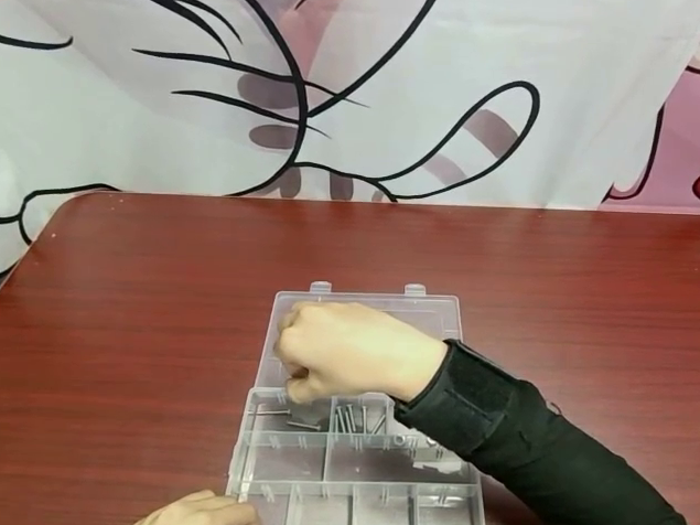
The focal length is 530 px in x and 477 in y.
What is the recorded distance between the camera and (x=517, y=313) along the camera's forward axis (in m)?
0.563

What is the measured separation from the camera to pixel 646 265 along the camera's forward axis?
0.619m

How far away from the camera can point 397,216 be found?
69.1 centimetres

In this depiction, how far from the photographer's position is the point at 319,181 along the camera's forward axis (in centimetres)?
66.6

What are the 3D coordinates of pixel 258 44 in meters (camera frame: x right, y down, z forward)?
(-0.088, -0.236, 0.520)

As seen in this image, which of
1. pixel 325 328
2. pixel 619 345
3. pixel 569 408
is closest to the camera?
pixel 325 328

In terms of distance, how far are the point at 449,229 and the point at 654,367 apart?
0.298 meters

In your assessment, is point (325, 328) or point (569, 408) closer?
point (325, 328)

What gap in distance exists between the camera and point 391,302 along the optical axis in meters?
0.570

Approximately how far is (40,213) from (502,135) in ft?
1.826

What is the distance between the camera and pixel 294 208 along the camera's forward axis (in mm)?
702

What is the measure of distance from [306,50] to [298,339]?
0.334 meters

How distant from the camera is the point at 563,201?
664 mm

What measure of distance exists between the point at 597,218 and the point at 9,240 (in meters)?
0.706

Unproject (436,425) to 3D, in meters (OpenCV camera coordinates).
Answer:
(0.053, 0.110, 0.318)

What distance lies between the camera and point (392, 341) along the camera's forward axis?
1.086ft

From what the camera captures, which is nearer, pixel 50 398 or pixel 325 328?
pixel 325 328

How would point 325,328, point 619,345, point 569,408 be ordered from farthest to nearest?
point 619,345
point 569,408
point 325,328

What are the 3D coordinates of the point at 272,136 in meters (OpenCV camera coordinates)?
(-0.087, -0.162, 0.616)

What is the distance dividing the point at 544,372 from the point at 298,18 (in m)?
0.444

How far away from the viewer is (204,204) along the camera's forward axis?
701mm

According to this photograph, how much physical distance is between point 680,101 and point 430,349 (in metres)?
0.438
